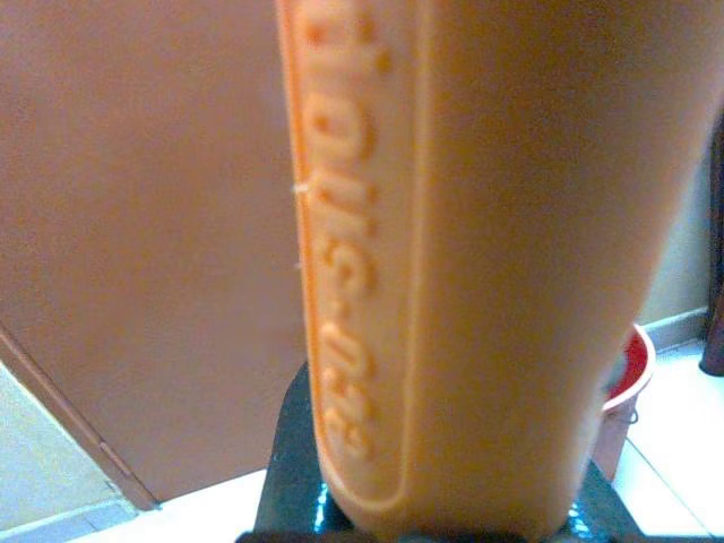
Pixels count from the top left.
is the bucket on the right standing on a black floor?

no, the floor under it is white.

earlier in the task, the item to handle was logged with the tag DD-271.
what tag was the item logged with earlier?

DD-271

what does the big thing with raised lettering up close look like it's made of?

it looks like it's made of molded plastic.

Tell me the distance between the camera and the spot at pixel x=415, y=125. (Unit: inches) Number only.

1.8

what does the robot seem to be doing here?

holding or picking up an orange object

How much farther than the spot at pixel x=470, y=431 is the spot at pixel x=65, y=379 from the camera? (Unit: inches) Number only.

29.7

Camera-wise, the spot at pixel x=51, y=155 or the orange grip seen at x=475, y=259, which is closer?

orange grip seen at x=475, y=259

